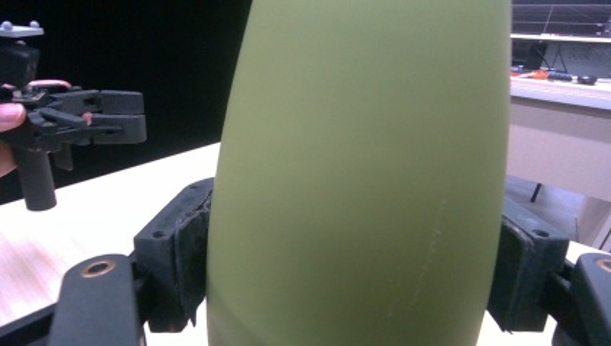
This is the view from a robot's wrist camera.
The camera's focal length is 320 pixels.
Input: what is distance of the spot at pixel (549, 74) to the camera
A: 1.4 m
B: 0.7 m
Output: A
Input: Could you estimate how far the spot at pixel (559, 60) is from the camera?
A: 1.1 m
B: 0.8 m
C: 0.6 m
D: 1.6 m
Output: D
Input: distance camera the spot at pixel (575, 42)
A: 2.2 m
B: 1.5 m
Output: B
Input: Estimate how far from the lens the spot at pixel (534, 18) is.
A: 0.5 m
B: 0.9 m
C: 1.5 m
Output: C
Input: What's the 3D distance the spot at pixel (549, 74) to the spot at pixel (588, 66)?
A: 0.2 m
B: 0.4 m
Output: B
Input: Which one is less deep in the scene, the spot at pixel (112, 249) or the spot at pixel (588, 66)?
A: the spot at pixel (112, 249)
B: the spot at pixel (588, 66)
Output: A
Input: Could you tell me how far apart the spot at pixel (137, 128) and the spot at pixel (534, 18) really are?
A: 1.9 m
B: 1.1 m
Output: A
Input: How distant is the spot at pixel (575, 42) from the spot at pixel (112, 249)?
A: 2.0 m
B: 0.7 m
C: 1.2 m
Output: A
